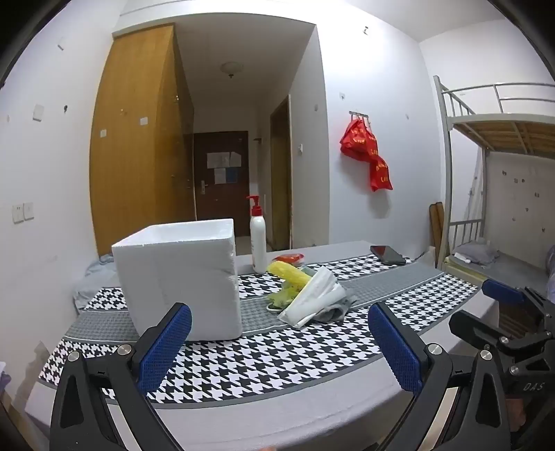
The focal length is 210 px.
**Can you measure the surface at (238, 223) to the surface at (164, 102)?**
about 2.9 metres

**Distance between the surface at (154, 155) and the surface at (349, 282) please**
about 1.5 metres

**Between the surface at (118, 196) and the surface at (340, 158), how far is it?**
about 1.7 metres

**How much distance separates the camera from the surface at (238, 223)?**
about 4.1 metres

**What is the depth value of the surface at (340, 158)?**
about 1.5 metres

**Depth-wise, the surface at (259, 260) or the surface at (118, 196): which comes first?**
the surface at (259, 260)

